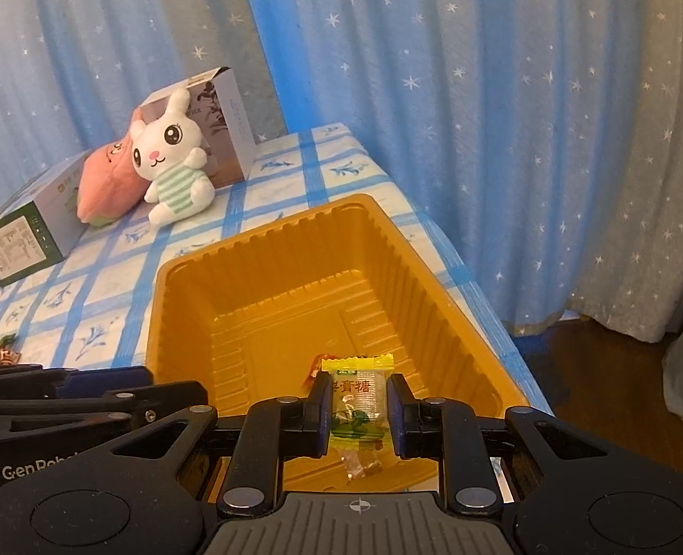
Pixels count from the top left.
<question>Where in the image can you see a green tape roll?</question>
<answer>I'd need a view that shows the green tape roll, and this one doesn't.</answer>
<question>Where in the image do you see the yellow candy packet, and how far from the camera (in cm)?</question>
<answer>(357,398), 13.2 cm</answer>
